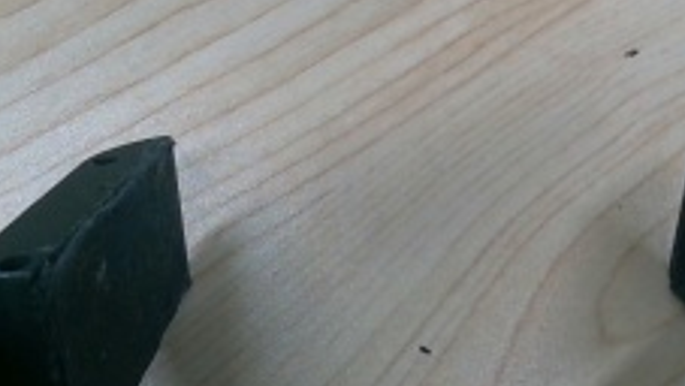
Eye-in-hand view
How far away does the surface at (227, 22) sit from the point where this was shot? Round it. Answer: 13 cm
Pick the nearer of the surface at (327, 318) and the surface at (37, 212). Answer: the surface at (37, 212)
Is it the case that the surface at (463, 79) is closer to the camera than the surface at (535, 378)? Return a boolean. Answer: false
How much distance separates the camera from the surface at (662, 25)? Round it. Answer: 12 cm
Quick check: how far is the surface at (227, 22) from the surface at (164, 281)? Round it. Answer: 6 cm
